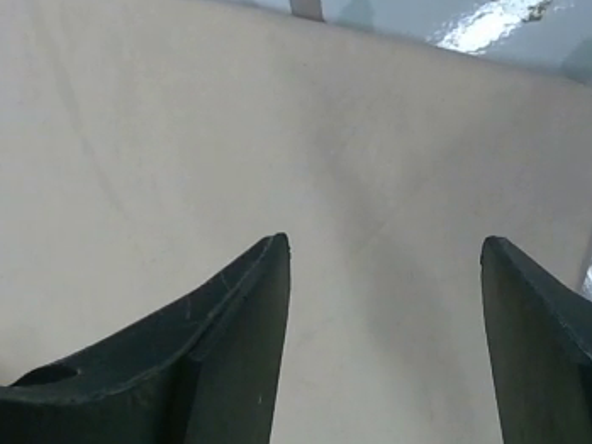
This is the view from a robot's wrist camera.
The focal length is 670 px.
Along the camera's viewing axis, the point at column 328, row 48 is 22.6 centimetres out.
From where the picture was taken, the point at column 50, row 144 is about 29.1 centimetres away.
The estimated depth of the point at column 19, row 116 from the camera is 29.3 centimetres.
